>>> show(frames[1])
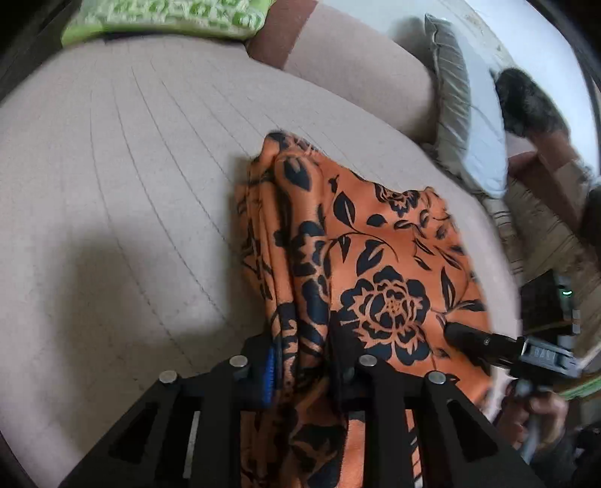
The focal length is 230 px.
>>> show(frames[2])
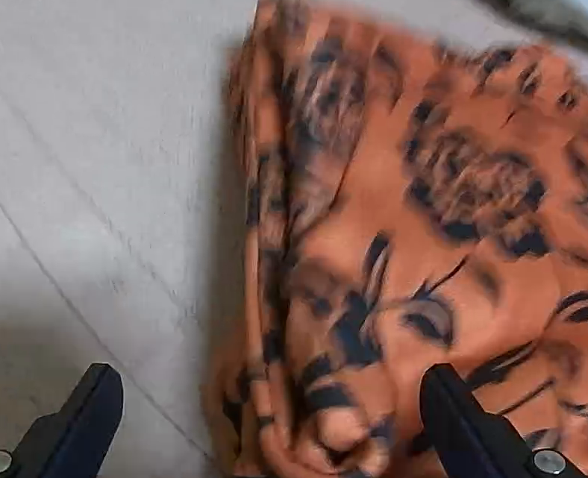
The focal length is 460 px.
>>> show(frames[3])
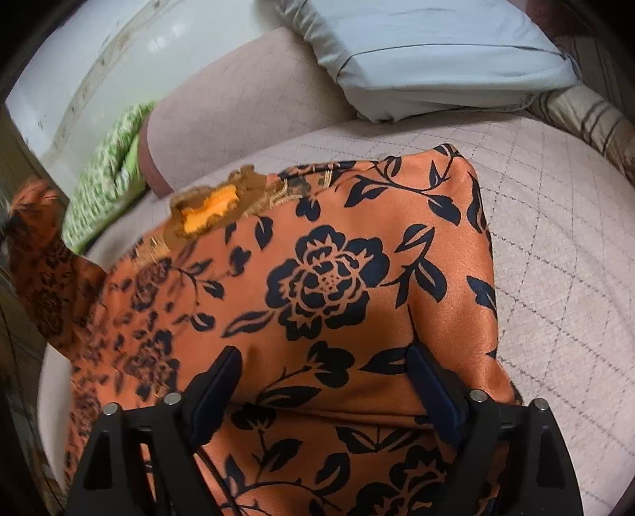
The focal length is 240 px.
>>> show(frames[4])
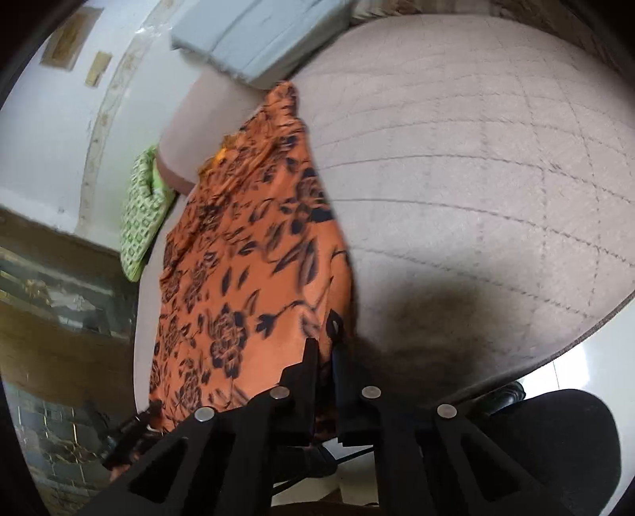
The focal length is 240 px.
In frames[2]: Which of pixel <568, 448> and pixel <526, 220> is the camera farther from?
pixel <526, 220>
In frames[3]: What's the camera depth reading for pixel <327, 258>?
approximately 14.4 cm
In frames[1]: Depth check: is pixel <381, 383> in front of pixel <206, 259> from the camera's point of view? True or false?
true
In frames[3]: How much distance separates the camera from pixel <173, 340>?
approximately 15.9 cm
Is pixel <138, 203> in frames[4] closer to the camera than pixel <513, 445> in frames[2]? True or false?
false
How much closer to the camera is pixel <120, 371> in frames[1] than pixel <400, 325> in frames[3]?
4.3 cm
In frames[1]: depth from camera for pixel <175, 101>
approximately 16.4 cm
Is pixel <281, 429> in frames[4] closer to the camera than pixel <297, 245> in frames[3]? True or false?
true
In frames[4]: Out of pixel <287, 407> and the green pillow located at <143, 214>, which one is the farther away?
the green pillow located at <143, 214>
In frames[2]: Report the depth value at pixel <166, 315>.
approximately 15.6 cm
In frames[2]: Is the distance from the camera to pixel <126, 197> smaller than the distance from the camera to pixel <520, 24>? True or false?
true
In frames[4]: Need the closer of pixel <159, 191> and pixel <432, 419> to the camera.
pixel <432, 419>
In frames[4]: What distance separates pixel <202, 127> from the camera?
approximately 55.0 cm
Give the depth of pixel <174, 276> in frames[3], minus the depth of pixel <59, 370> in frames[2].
6.3 cm
